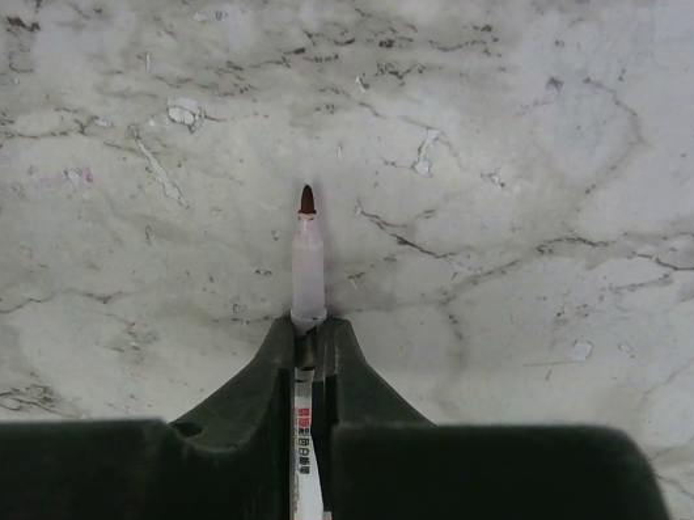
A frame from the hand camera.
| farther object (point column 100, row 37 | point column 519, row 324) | Point column 519, row 324. |
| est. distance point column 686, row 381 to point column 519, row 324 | 61 mm. |
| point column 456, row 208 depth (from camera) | 134 mm. |
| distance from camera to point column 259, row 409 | 81 mm. |
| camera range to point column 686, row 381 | 162 mm. |
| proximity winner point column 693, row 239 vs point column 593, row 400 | Point column 693, row 239. |
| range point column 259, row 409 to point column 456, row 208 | 77 mm. |
